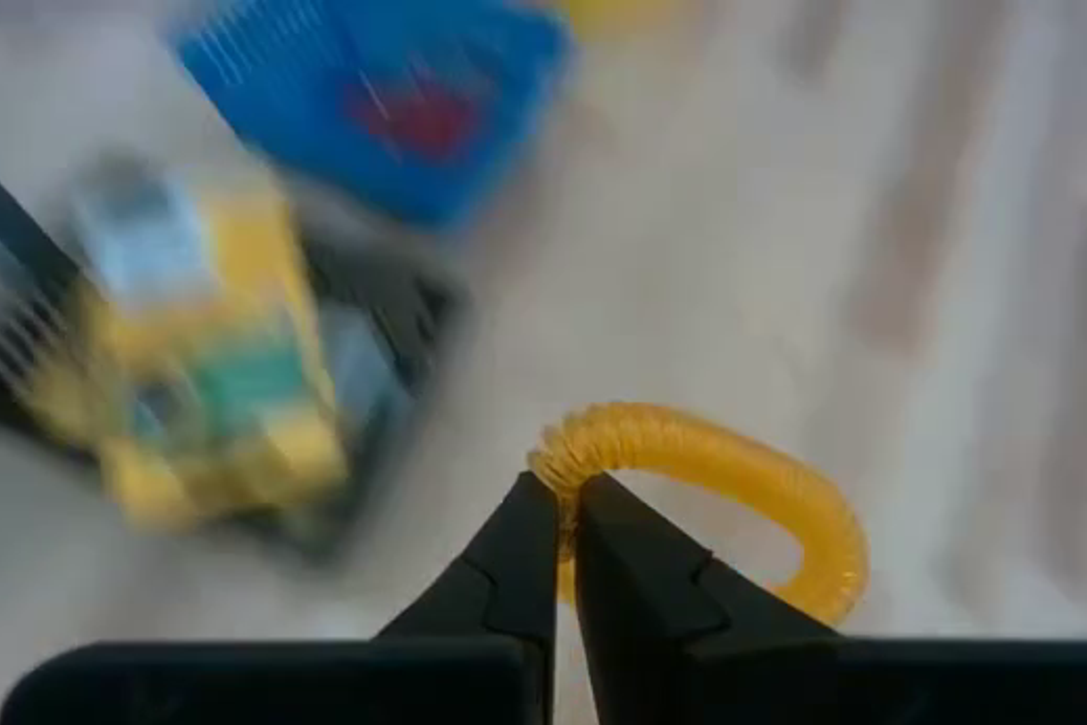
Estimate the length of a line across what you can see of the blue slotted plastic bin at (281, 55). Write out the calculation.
Actual size ≈ 14.6 cm
Edges: (223, 114), (537, 114)
Size in the image = 537 − 223 = 314 px
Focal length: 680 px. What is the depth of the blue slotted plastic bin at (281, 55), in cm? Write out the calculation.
Distance from the camera = focal length × actual size ÷ size in the image = 680 × 14.6 ÷ 314 = 31.6 cm
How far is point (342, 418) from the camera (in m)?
0.245
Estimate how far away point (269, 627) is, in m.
0.246
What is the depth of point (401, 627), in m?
0.061
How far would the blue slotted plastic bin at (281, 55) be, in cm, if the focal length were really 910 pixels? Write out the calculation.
Distance from the camera = focal length × actual size ÷ size in the image = 910 × 14.6 ÷ 314 = 42.3 cm
